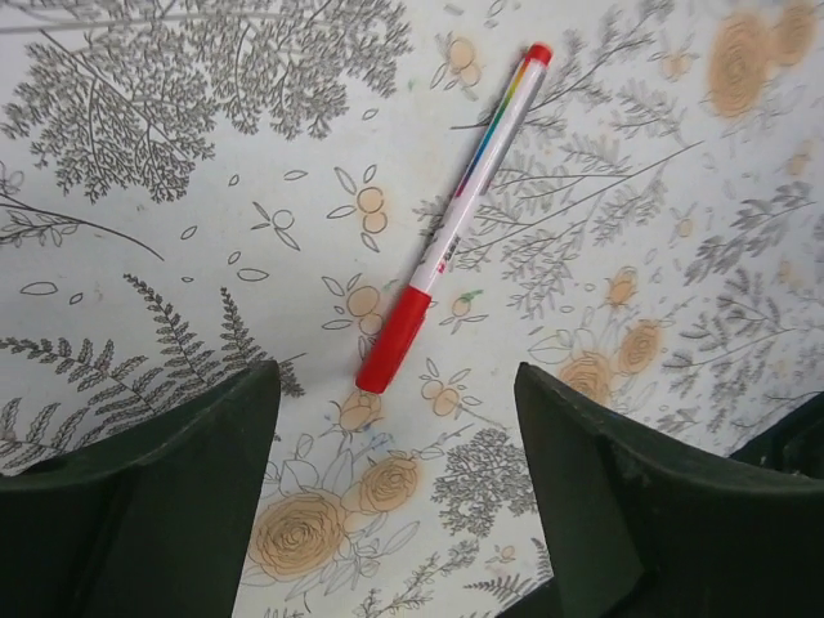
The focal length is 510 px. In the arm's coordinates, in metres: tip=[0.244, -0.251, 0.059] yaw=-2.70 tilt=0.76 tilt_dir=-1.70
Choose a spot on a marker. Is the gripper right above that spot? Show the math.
Marker: at (384, 359)
Where the gripper would land: (344, 334)
Gap right in the picture ≈ 0.013 m
Gap up in the picture ≈ -0.010 m
Picture right, in the arm's axes = (cos(yaw), sin(yaw)) = (cos(-2.70), sin(-2.70)) = (-0.904, -0.427)
Picture up, in the arm's axes = (-sin(yaw), cos(yaw)) = (0.427, -0.904)
Move = gap right · picture right + gap up · picture up = 0.013 · (-0.904, -0.427) + (-0.010) · (0.427, -0.904) = (-0.016, 0.003) m
Target = tip + move = (0.244, -0.251) + (-0.016, 0.003) = (0.228, -0.248) m
Distance to move = √((-0.016)² + 0.003²) = 0.016 m
Lined up (within 0.02 m)? 0.016 < 0.02, so yes
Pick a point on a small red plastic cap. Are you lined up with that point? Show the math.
Small red plastic cap: at (538, 52)
Where the gripper would land: (344, 334)
Gap right in the picture ≈ 0.075 m
Gap up in the picture ≈ 0.102 m
Picture right, in the arm's axes = (cos(yaw), sin(yaw)) = (cos(-2.70), sin(-2.70)) = (-0.904, -0.427)
Picture up, in the arm's axes = (-sin(yaw), cos(yaw)) = (0.427, -0.904)
Move = gap right · picture right + gap up · picture up = 0.075 · (-0.904, -0.427) + 0.102 · (0.427, -0.904) = (-0.024, -0.124) m
Target = tip + move = (0.244, -0.251) + (-0.024, -0.124) = (0.220, -0.375) m
Distance to move = √((-0.024)² + (-0.124)²) = 0.126 m
Lined up (within 0.02 m)? 0.126 ≥ 0.02, so no
